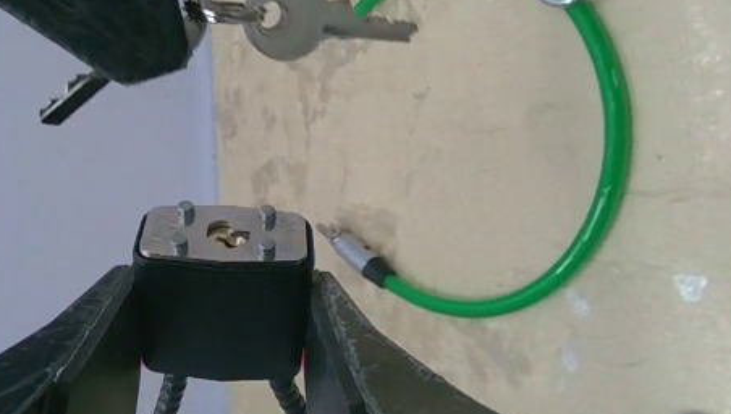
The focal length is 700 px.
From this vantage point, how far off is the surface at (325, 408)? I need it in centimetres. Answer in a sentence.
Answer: The distance from the camera to the surface at (325, 408) is 9.8 cm.
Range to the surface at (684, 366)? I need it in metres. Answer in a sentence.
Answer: From where the picture was taken, the surface at (684, 366) is about 0.409 m away.
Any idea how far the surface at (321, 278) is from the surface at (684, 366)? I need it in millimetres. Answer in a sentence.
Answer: The real-world distance between the surface at (321, 278) and the surface at (684, 366) is approximately 336 mm.
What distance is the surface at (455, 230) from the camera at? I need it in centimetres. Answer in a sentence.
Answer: The estimated depth of the surface at (455, 230) from the camera is 52.7 cm.
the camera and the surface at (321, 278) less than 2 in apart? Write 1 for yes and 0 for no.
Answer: 0
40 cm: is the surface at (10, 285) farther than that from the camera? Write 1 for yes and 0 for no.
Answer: 1
